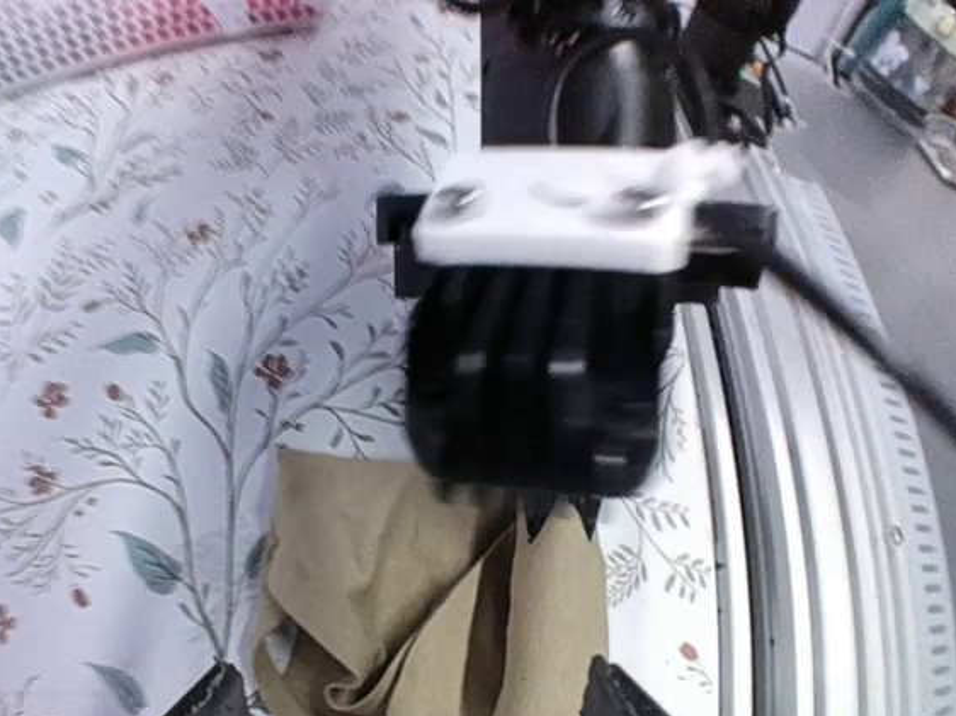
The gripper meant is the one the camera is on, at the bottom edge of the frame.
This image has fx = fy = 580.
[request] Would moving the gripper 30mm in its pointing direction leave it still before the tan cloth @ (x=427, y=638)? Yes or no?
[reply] yes
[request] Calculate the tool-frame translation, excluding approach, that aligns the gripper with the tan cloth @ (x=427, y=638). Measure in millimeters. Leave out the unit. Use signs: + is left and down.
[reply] -4, 50
